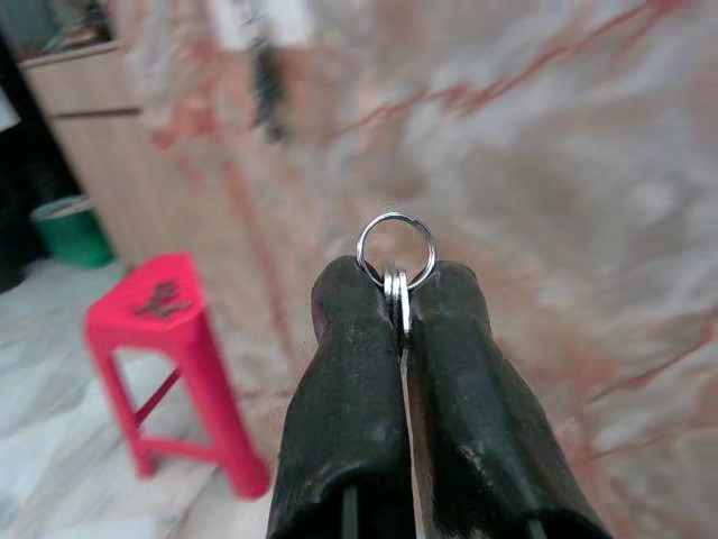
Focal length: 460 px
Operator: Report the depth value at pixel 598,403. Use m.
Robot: 0.381 metres, roughly.
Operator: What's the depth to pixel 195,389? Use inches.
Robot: I'd say 31.7 inches.
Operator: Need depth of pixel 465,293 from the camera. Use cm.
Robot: About 8.5 centimetres from the camera.
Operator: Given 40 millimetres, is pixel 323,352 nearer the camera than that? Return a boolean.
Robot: False
